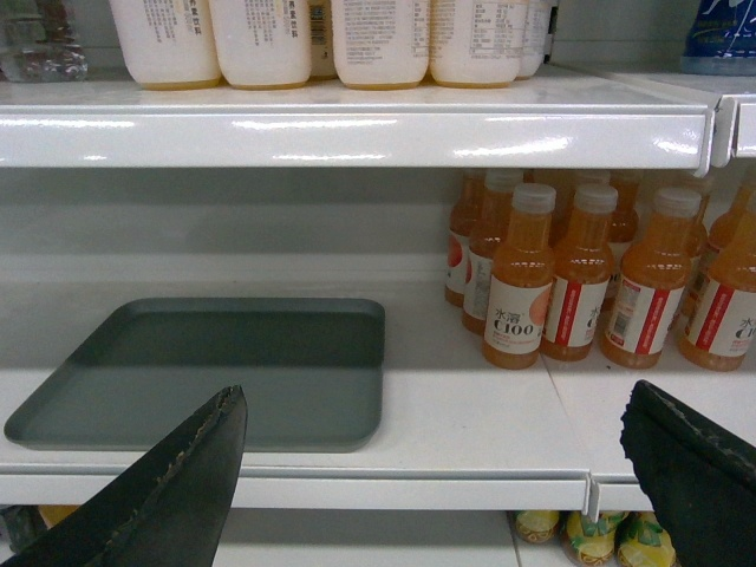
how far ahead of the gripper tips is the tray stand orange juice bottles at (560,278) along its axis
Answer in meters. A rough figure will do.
0.35 meters
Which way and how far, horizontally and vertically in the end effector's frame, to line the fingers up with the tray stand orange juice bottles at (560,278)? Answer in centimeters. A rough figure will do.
Right 17 centimeters; down 16 centimeters
